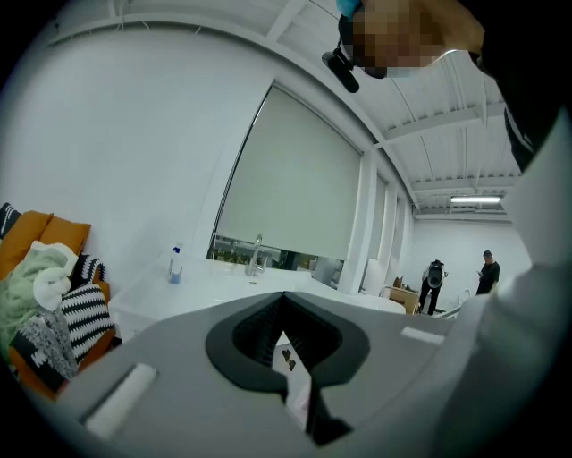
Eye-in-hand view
How far does the spot at (223, 233) lie from the point of view of this shot?
About 0.89 m
From where the camera is, is the spot at (336, 280) the more distant one compared to the spot at (223, 159)?
Yes
Estimate depth: the spot at (284, 270).
About 0.92 m
distance camera the spot at (258, 126)
About 0.97 m
